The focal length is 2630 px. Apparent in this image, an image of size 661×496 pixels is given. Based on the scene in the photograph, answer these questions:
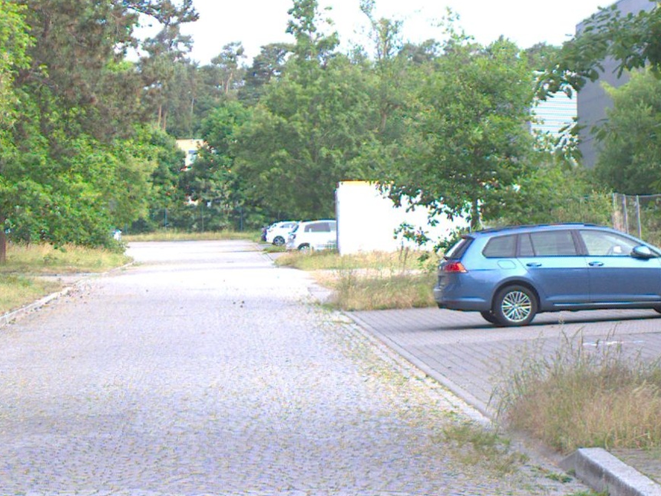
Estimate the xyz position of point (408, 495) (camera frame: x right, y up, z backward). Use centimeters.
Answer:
(44, -138, -1477)

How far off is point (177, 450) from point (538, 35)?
32750mm

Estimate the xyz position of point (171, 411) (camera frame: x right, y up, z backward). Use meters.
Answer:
(-1.28, -1.31, -21.18)

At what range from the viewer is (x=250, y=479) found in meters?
15.7

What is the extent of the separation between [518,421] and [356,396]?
7.69ft

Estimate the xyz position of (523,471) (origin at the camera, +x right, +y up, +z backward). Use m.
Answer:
(1.19, -1.38, -16.34)

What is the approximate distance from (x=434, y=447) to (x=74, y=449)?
247cm

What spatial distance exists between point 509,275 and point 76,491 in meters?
24.3

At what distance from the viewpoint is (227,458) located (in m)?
17.1

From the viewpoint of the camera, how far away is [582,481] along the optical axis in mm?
16047

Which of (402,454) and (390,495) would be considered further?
(402,454)

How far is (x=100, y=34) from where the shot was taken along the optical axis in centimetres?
5271

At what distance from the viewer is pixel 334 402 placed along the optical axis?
23.1m

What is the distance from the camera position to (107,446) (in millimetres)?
17924

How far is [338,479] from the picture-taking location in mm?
15732

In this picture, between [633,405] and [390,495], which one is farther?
[633,405]

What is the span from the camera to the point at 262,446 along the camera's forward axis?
708 inches

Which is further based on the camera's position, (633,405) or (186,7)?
(186,7)

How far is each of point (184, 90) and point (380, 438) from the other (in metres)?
48.7

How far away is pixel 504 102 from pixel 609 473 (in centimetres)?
3457

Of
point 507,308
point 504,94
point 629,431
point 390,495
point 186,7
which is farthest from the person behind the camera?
point 186,7

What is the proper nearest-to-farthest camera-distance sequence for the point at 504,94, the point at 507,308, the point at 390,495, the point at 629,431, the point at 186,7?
1. the point at 390,495
2. the point at 629,431
3. the point at 507,308
4. the point at 504,94
5. the point at 186,7

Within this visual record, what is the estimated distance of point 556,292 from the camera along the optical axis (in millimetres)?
39144
